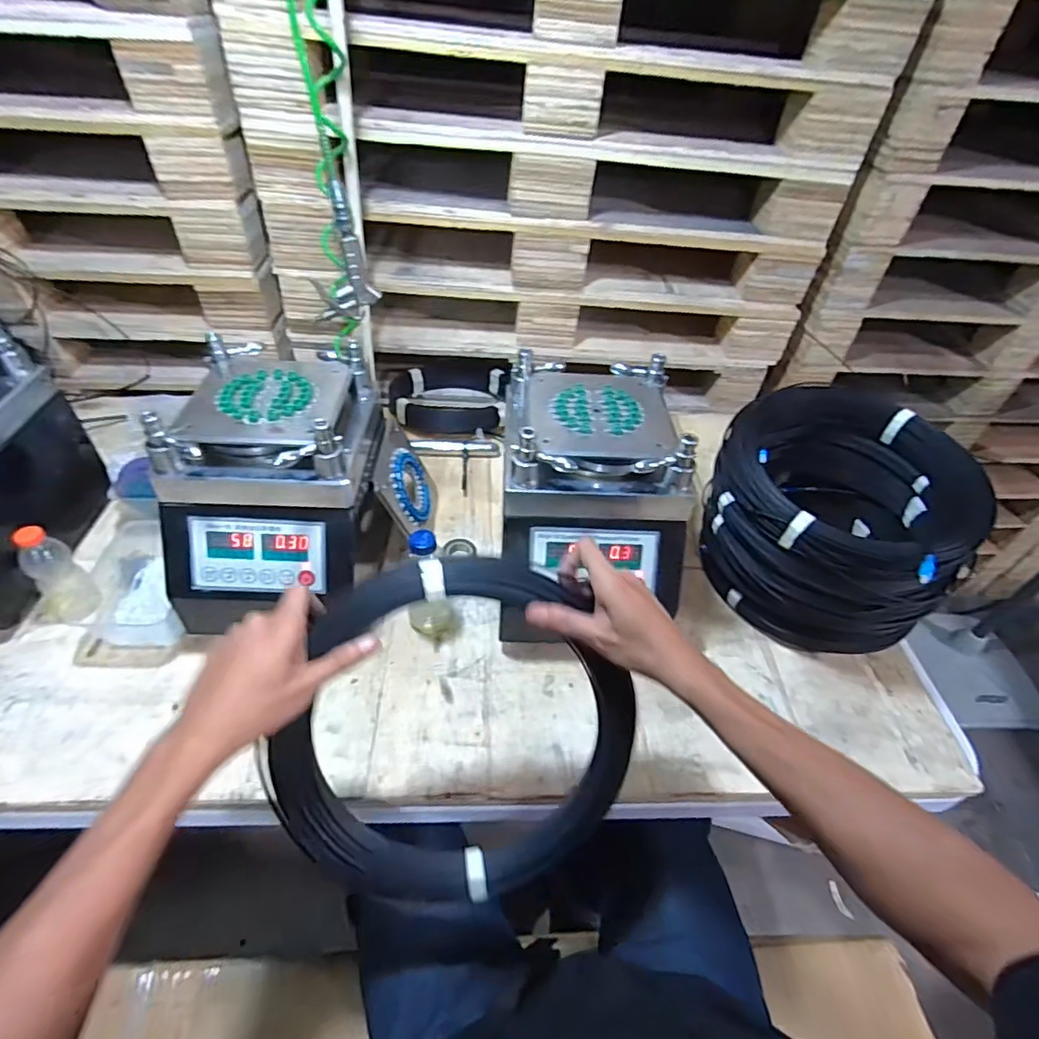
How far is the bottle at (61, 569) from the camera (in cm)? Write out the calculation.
Endpoints: (25, 526), (83, 622)
Actual size ≈ 14.3 cm
Size in pixels = sqrt((83 - 25)^2 + (622 - 526)^2) = 112 px
Focal length ≈ 550 px
Depth = focal length * actual size / size in pixels = 550 * 14.3 / 112 = 70.2 cm
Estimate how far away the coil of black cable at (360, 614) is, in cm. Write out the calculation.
Endpoints: (256, 749), (633, 746)
Actual size ≈ 33.6 cm
Size in pixels = sqrt((633 - 256)^2 + (749 - 746)^2) = 377 px
Depth = focal length * actual size / size in pixels = 550 * 33.6 / 377 = 49.0 cm
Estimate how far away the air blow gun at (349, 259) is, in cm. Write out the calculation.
Endpoints: (338, 179), (326, 320)
Actual size ≈ 19.2 cm
Size in pixels = sqrt((338 - 326)^2 + (320 - 179)^2) = 142 px
Depth = focal length * actual size / size in pixels = 550 * 19.2 / 142 = 74.4 cm
